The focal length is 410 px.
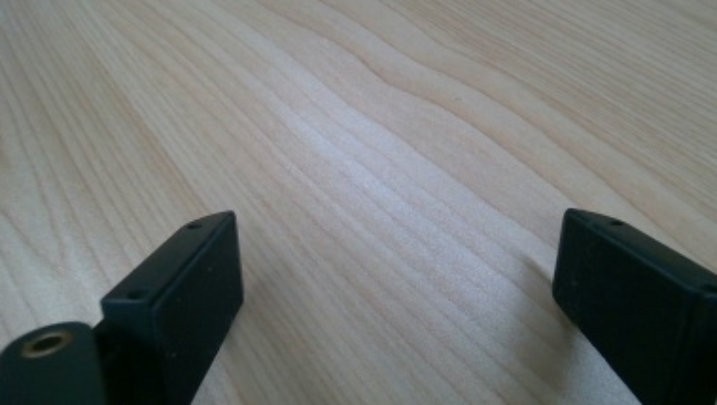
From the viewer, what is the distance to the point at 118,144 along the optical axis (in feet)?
0.409

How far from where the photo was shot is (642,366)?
0.066 meters

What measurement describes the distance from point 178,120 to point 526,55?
119mm

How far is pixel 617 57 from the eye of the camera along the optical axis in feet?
0.470

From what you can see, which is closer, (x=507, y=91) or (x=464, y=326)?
(x=464, y=326)

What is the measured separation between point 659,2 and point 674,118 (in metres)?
0.060

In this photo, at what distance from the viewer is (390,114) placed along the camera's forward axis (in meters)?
0.131

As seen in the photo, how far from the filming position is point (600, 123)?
0.128 m

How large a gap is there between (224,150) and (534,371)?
0.102 m

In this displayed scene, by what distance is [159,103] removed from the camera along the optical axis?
0.133 metres

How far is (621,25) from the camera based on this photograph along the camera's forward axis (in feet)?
0.497

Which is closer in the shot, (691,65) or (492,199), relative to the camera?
(492,199)

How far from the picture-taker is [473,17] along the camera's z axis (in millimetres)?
154

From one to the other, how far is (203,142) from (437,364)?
91 millimetres

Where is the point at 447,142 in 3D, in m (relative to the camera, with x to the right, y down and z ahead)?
(0.027, -0.018, 0.125)

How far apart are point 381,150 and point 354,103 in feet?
0.067

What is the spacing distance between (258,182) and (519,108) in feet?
0.280

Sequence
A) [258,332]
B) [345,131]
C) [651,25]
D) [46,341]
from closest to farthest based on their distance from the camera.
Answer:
[46,341] → [258,332] → [345,131] → [651,25]

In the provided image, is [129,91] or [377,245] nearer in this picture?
[377,245]

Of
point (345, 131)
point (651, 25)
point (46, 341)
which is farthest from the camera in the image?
point (651, 25)

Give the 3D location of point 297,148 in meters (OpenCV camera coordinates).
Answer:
(-0.018, -0.016, 0.124)

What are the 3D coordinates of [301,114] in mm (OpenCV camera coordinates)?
(-18, -28, 131)

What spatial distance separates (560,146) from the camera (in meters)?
0.124
